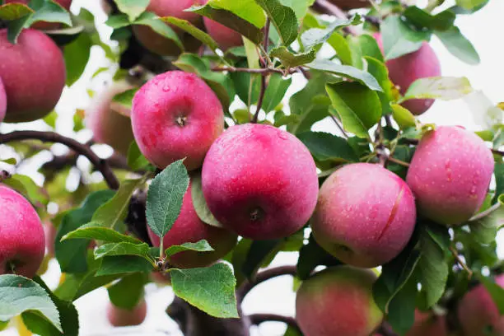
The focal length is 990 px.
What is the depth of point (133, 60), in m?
0.905
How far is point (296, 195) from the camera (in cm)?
64.5
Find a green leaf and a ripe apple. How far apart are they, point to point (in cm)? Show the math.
Green leaf: at (433, 263), depth ≈ 71.8 cm
Ripe apple: at (259, 181), depth ≈ 63.6 cm
Gap in the image plane ≈ 14.1 cm
Depth gap = 71.8 − 63.6 = 8.2 cm
Straight-line distance = √(gap in the image plane² + depth gap²) = √(14.1² + 8.2²) = 16.3 cm
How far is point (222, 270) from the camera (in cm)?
60.5
